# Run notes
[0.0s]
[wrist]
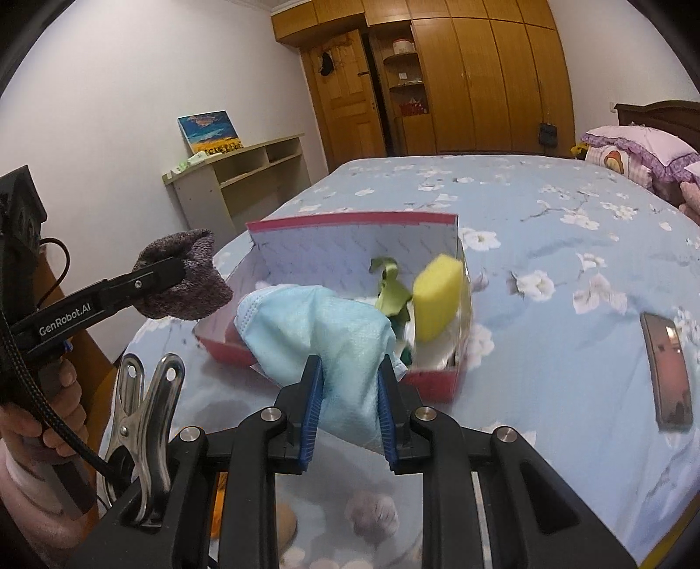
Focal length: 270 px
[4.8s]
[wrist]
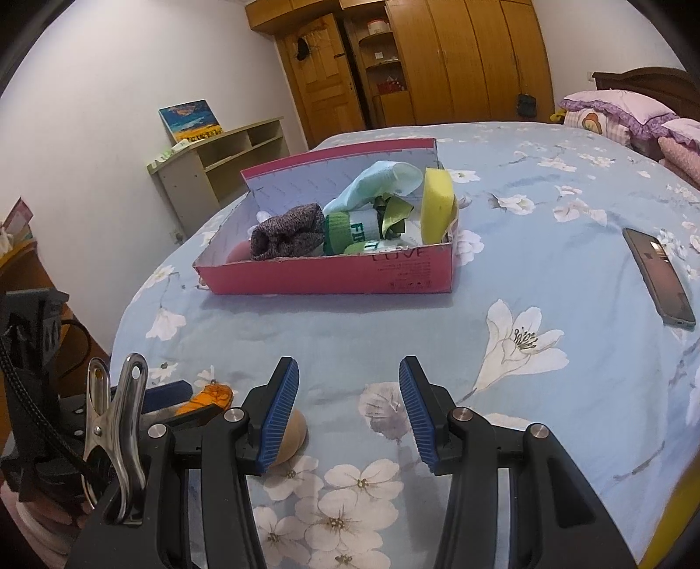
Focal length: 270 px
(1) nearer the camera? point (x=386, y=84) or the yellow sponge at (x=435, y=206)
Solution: The yellow sponge at (x=435, y=206)
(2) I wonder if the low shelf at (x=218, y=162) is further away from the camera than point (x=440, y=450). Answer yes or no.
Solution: Yes
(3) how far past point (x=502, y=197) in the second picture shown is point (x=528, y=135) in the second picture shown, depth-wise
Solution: Approx. 0.392 metres
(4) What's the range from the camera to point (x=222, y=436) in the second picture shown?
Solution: Approx. 0.065 metres
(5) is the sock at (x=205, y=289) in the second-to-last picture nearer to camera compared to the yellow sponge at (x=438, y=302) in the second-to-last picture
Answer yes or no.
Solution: Yes
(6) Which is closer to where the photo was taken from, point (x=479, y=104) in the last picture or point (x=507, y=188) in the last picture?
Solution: Point (x=507, y=188) in the last picture
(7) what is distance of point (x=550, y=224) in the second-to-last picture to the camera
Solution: Approx. 0.404 metres
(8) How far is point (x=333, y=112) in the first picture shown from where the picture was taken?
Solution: Approx. 2.844 metres
